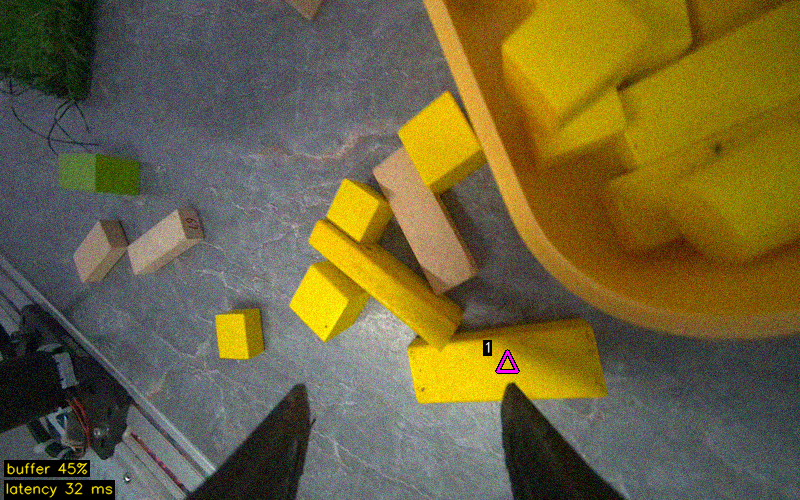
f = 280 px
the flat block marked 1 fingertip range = 66 mm
